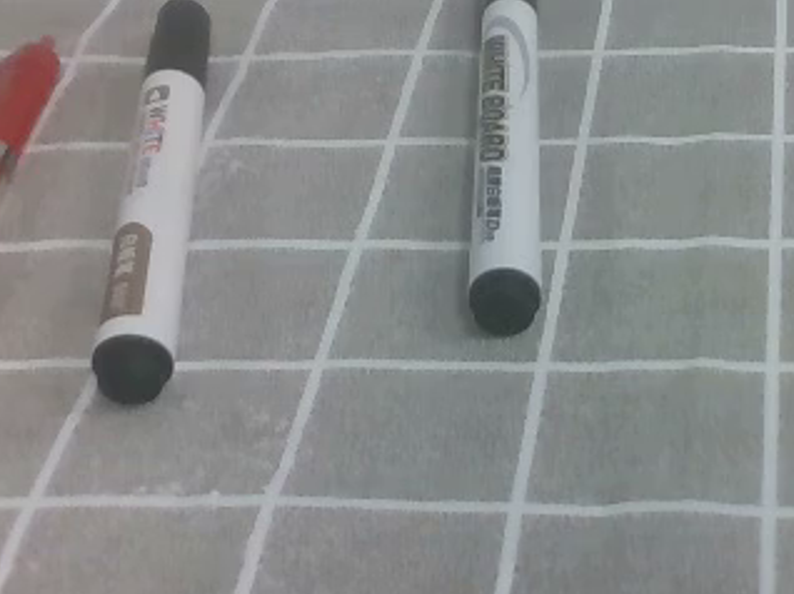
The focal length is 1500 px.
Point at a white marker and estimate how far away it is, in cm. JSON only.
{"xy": [148, 198], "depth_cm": 34.2}
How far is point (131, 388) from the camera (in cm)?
30.9
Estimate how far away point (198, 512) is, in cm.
29.0
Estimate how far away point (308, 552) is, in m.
0.280
